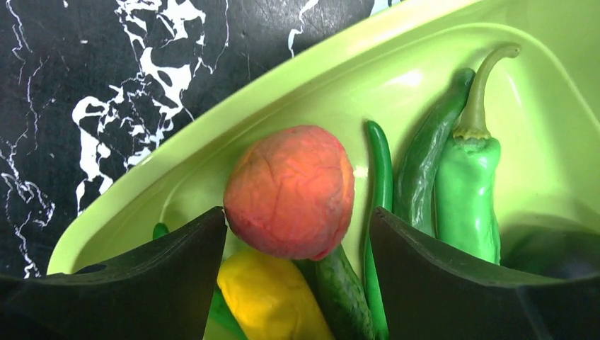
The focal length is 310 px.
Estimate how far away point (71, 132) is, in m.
0.176
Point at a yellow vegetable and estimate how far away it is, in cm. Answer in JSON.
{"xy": [267, 294], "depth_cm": 16.5}
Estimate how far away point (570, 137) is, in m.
0.180
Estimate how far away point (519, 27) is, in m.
0.156
